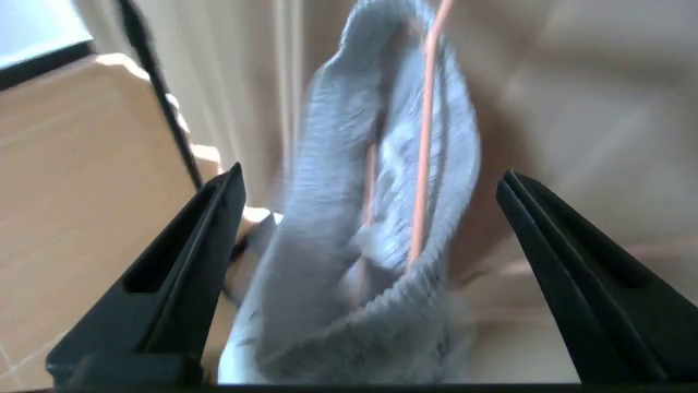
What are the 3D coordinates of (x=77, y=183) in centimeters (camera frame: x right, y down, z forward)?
(-96.3, -5.2, 124.0)

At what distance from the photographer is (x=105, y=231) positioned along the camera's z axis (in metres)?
1.156

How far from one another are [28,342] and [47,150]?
0.709 meters

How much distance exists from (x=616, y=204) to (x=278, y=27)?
400 mm

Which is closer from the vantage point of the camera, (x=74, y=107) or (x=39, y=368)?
(x=39, y=368)

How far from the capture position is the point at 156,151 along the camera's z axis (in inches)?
52.00

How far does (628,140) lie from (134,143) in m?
1.495

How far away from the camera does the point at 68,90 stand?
1.452 metres

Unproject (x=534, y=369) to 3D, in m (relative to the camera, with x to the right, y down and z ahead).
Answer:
(0.297, 0.272, 0.556)

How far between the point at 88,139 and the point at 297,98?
1.239 meters

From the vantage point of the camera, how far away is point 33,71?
1.480 m

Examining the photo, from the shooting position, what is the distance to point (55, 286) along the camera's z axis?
1.058m

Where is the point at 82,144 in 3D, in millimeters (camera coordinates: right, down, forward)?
(-1011, -205, 1322)

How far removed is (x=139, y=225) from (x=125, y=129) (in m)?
0.441

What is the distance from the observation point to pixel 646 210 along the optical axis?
0.925 feet

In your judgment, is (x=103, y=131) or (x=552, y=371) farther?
(x=103, y=131)

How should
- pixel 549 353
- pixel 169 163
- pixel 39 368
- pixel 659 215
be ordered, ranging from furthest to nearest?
pixel 169 163
pixel 39 368
pixel 549 353
pixel 659 215

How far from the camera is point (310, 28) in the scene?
42.5cm

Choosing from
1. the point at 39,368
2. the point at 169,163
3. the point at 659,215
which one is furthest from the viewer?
the point at 169,163

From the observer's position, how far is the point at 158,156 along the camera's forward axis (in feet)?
4.299

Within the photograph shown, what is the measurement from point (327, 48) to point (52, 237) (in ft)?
3.937

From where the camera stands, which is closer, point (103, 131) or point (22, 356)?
point (22, 356)

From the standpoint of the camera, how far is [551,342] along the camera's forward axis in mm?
509
